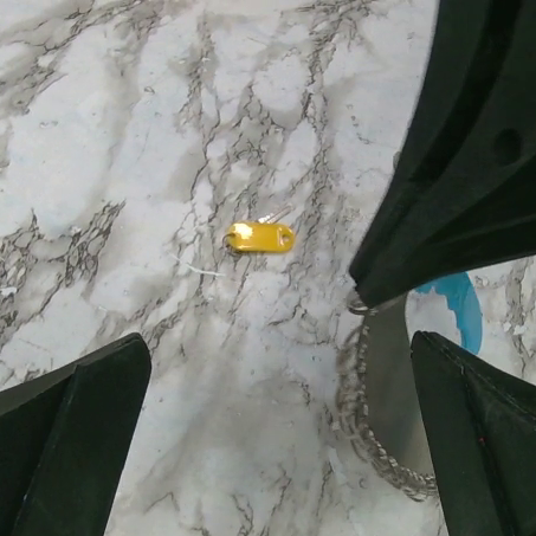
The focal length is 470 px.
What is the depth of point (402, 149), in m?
0.141
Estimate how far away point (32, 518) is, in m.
0.084
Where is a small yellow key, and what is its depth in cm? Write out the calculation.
Position in the image: (246, 237)
Edge pixels: (226, 236), (294, 238)
Span in pixels = √((294 - 226)² + (238 - 236)²) = 68 px
True span ≈ 4.9 cm
Depth = focal length · true span / span in pixels = 470 · 4.9 / 68 = 33.9 cm
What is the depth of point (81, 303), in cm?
29.1
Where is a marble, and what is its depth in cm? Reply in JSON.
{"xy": [102, 130], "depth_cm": 33.9}
